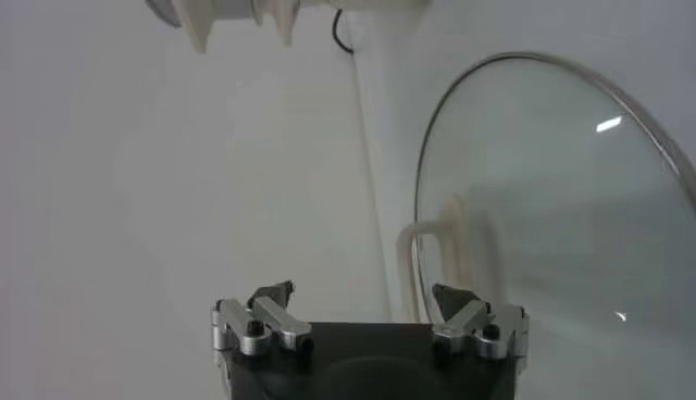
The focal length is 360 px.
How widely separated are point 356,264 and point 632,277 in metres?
0.430

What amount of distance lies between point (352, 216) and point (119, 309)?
1.223 ft

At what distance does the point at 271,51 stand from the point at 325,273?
1.227ft

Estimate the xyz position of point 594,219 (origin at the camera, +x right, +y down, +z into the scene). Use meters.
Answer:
(0.117, 0.008, 0.170)

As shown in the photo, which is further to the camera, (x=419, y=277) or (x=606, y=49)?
(x=419, y=277)

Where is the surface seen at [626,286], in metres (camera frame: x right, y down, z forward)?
(0.124, 0.038, 0.158)

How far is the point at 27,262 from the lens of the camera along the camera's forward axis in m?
0.515

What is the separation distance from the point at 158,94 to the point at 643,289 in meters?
0.634

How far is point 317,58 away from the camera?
1.959 ft

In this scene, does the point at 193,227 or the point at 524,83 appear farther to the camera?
the point at 193,227

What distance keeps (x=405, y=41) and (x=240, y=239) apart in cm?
36.7

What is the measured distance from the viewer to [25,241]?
51.8 centimetres

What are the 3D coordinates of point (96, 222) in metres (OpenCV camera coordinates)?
(-0.381, 0.031, 0.532)

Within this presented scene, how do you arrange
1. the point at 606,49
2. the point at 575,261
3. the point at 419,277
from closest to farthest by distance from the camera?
the point at 606,49 → the point at 575,261 → the point at 419,277

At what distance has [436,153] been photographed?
324 mm

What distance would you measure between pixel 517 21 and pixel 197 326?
1.781 ft

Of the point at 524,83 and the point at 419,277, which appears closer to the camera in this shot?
the point at 524,83

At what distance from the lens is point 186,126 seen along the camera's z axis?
22.21 inches

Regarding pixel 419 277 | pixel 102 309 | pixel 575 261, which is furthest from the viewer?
pixel 102 309

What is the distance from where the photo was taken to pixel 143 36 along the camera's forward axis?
1.885ft

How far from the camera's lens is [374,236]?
22.46 inches

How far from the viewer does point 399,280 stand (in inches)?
18.35

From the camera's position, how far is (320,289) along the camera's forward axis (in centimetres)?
55.4
